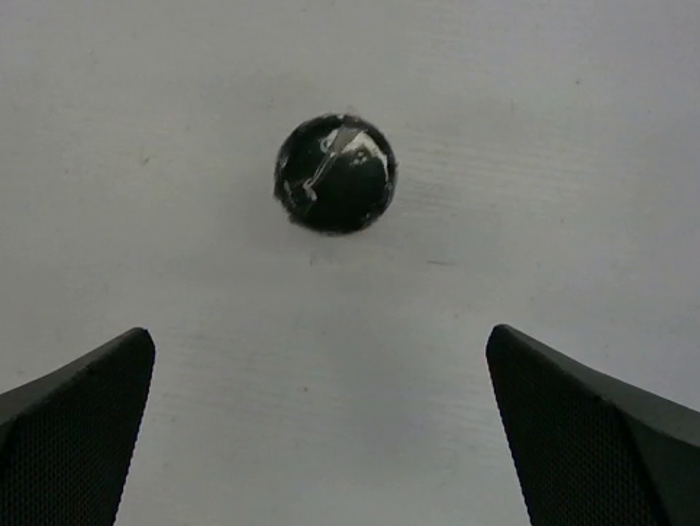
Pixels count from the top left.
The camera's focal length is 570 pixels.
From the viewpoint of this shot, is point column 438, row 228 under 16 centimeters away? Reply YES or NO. NO.
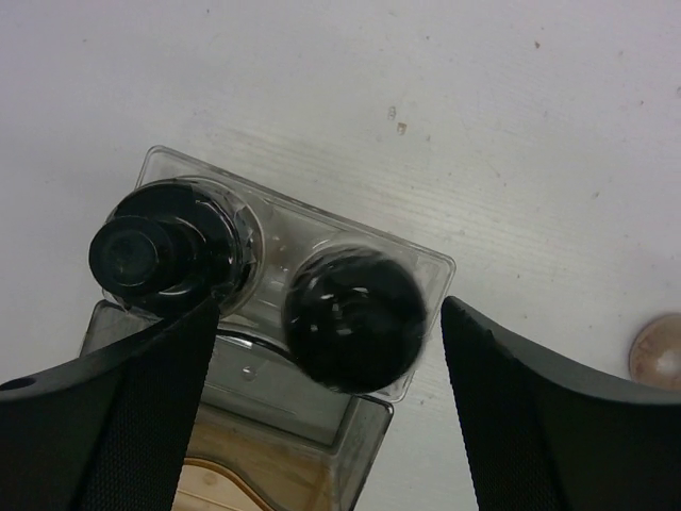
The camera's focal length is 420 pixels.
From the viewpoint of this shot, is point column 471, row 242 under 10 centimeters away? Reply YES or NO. NO.
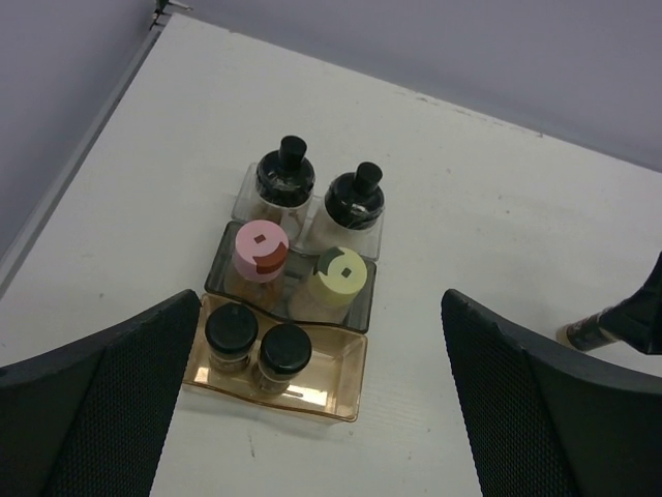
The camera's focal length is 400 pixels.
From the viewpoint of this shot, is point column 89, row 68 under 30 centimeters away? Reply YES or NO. NO.
